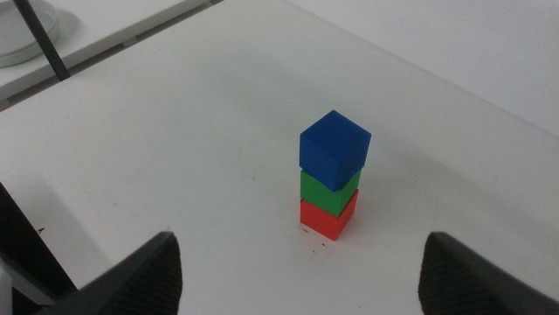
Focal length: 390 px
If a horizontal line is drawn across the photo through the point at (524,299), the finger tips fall above it.
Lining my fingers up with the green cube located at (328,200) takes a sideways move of 4.6 cm to the right.
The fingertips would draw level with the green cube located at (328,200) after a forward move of 27.6 cm.
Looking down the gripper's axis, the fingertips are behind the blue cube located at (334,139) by 25.8 cm.
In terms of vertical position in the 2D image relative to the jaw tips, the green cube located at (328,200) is further up.
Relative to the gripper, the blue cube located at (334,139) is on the right.
